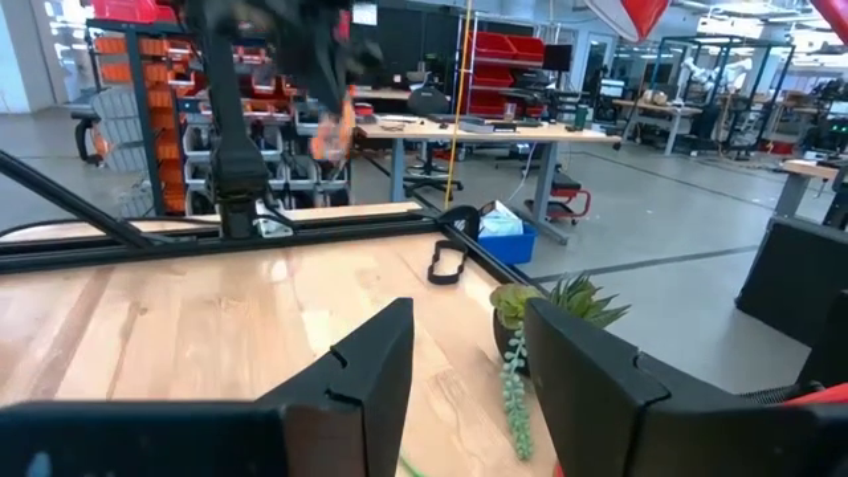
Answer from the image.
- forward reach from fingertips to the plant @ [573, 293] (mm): 288
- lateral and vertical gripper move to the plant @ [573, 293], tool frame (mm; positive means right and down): [+136, +144]
